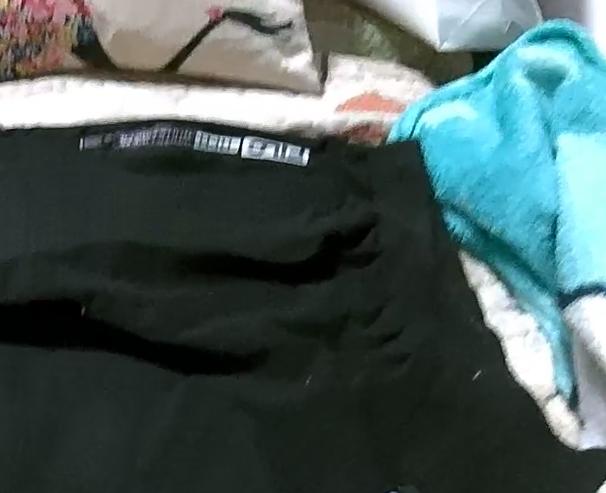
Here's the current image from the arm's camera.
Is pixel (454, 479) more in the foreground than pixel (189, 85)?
Yes.
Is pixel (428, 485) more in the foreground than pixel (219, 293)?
Yes.
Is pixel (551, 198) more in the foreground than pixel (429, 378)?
No.
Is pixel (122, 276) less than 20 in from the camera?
Yes.
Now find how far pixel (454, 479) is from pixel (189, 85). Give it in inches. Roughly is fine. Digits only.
15
